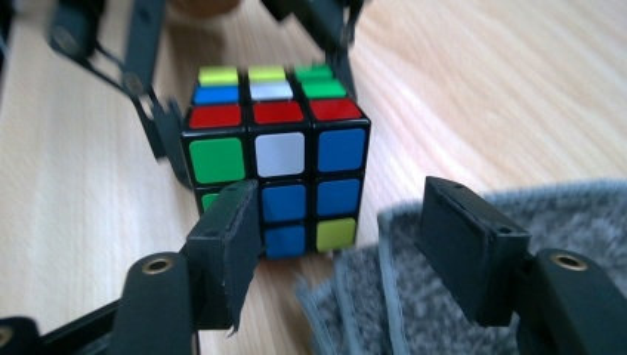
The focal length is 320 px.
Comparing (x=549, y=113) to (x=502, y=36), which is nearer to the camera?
(x=549, y=113)

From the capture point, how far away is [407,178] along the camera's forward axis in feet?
0.58

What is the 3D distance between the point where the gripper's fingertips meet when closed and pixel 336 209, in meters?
0.01

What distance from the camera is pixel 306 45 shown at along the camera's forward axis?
22.8 centimetres

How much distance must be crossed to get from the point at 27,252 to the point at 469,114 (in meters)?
0.24

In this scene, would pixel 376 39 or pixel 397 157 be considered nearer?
pixel 397 157

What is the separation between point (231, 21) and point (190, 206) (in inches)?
5.97

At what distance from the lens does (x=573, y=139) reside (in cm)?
20.5

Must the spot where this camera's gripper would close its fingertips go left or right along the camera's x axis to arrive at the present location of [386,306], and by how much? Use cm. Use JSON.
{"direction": "right", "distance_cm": 2.0}

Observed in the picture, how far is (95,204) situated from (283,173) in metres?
0.10

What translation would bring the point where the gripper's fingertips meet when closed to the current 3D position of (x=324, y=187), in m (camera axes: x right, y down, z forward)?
(-0.005, -0.003, 0.004)

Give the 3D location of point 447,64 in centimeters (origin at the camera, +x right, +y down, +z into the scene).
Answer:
(9.8, -8.2, 23.3)

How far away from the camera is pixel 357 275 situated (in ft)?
0.43

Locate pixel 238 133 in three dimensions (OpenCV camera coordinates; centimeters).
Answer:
(-2.2, -1.3, 9.7)

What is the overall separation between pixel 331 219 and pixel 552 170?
0.15m

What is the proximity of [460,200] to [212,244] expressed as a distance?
0.06m

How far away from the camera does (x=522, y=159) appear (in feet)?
0.63

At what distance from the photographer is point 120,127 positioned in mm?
175

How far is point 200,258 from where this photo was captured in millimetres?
65

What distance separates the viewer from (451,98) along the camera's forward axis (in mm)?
214

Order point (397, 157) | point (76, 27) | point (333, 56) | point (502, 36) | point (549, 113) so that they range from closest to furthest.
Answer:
1. point (76, 27)
2. point (333, 56)
3. point (397, 157)
4. point (549, 113)
5. point (502, 36)

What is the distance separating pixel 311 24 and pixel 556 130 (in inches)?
6.95

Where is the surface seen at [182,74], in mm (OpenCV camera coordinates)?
(-82, -64, 201)

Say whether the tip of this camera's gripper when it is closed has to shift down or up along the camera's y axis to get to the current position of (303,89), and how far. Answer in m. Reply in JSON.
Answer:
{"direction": "up", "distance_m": 0.040}

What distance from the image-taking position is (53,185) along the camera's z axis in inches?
6.02

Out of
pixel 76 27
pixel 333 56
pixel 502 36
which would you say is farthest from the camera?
pixel 502 36

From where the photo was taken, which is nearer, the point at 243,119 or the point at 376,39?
the point at 243,119
